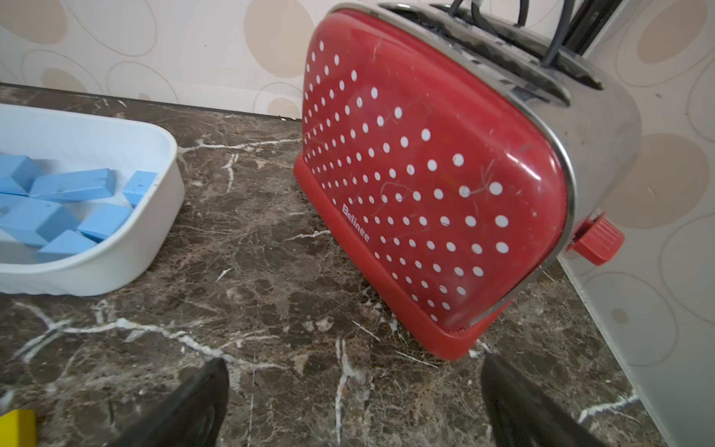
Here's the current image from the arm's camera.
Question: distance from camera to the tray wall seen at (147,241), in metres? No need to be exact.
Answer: About 0.22 metres from the camera.

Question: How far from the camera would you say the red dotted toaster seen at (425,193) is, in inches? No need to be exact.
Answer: Approximately 7 inches.

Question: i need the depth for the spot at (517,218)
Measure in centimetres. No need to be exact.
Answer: 13 centimetres.

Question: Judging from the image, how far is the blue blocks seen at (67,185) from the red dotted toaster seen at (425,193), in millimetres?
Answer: Just about 354 millimetres.

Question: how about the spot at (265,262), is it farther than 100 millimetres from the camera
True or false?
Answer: True.

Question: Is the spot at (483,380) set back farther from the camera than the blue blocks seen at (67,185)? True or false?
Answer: False.

